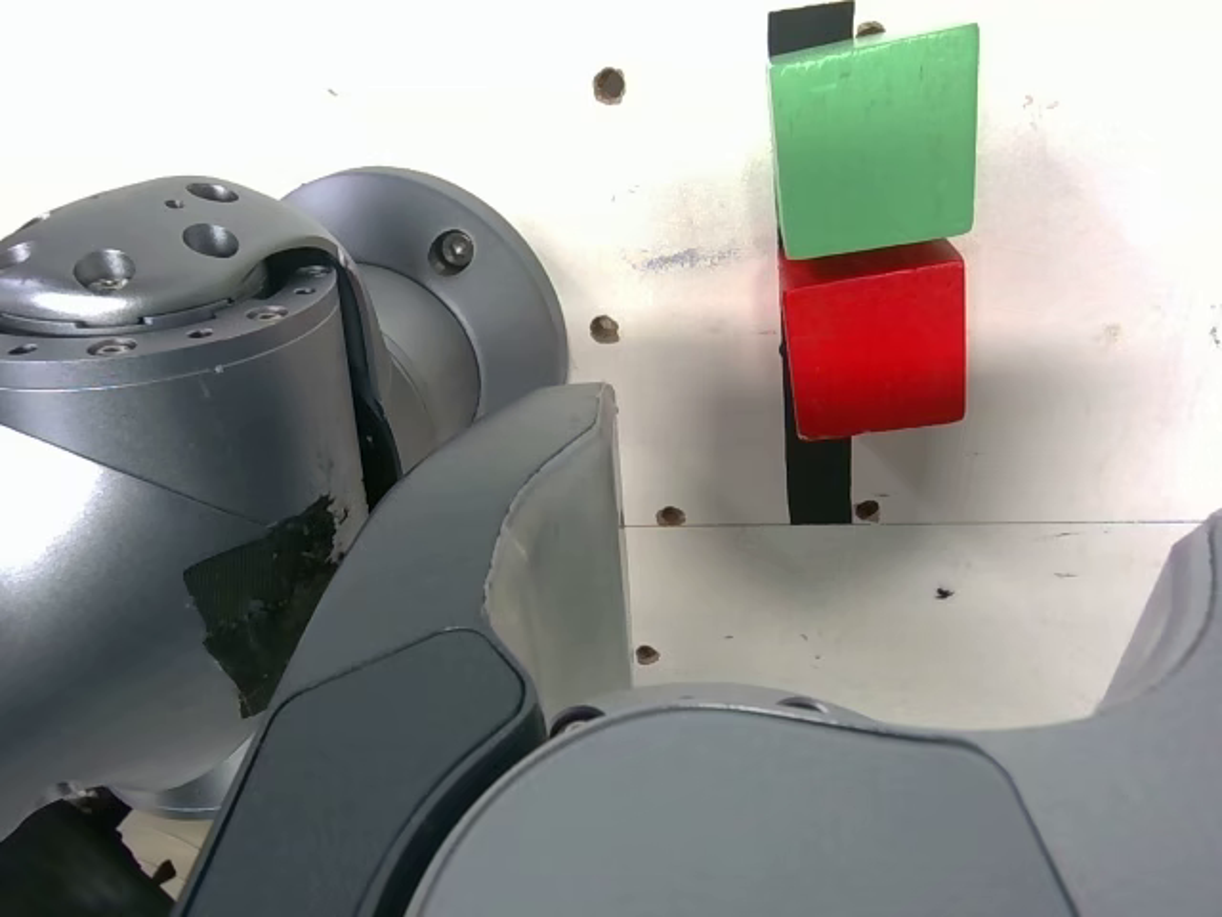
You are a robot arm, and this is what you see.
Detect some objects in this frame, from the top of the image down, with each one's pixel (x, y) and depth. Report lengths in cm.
- green block: [875, 136]; 15.2 cm
- red block: [875, 341]; 17.3 cm

